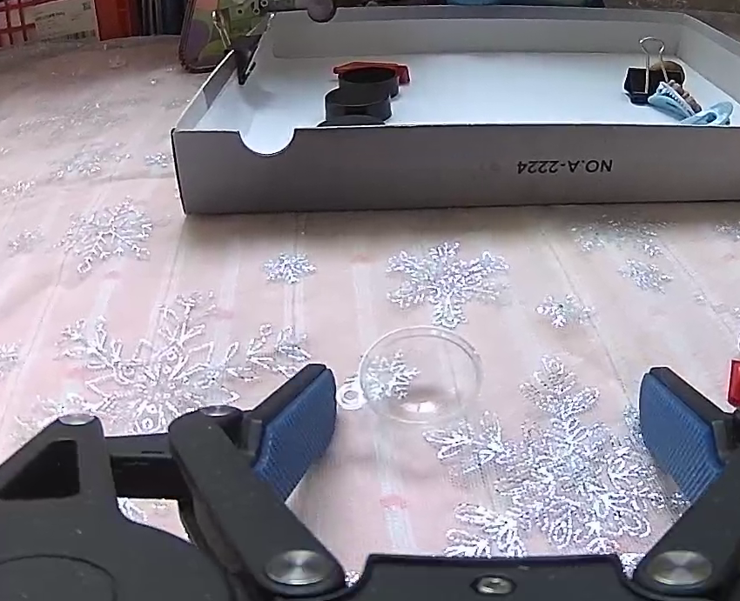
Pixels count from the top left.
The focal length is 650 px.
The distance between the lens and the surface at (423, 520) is 6 inches.
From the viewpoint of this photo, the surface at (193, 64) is 17 inches away.
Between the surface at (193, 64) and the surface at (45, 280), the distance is 10 inches.
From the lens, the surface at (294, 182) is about 9 inches away.
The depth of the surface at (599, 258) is 9 inches.
